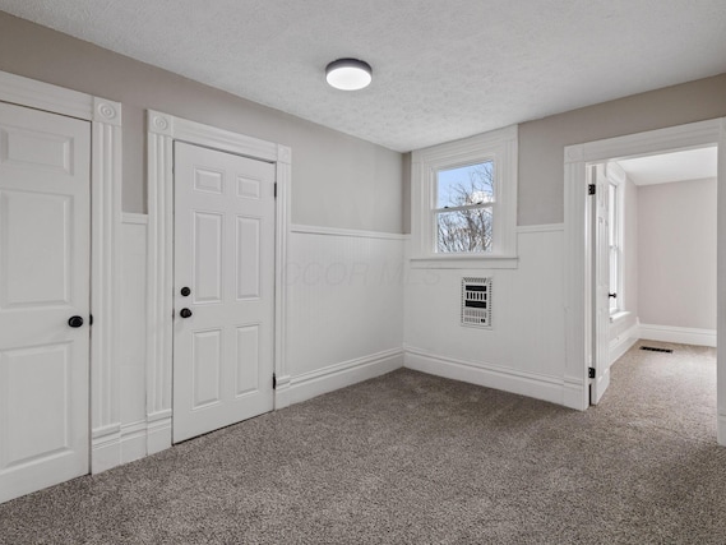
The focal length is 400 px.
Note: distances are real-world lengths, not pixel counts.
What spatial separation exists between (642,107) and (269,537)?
12.3 ft

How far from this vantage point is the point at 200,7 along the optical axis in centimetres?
203

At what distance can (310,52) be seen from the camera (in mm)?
2464

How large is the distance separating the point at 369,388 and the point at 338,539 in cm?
214

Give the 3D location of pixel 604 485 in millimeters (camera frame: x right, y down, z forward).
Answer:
(1337, 1182, 2202)

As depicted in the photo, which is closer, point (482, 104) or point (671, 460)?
point (671, 460)

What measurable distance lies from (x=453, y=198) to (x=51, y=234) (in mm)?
3548

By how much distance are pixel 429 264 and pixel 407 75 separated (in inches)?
85.1

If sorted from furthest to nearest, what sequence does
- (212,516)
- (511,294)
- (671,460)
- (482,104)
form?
(511,294)
(482,104)
(671,460)
(212,516)

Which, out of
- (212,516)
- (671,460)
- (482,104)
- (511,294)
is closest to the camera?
(212,516)

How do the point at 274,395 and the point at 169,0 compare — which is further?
the point at 274,395

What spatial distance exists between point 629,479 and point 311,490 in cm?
180

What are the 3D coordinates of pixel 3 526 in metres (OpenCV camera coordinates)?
(-1.71, 1.20, 1.86)

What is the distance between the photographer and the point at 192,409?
2.81 m

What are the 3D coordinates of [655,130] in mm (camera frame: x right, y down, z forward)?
(2177, -1055, 2964)

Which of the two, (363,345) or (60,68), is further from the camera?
(363,345)

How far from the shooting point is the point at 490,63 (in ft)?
8.43

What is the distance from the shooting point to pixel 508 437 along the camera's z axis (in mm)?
2821

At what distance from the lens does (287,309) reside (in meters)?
3.44

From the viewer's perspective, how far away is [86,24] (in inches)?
85.2

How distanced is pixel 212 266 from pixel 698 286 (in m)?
7.00

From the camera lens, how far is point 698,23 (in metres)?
2.15

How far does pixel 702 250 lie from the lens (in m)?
6.06
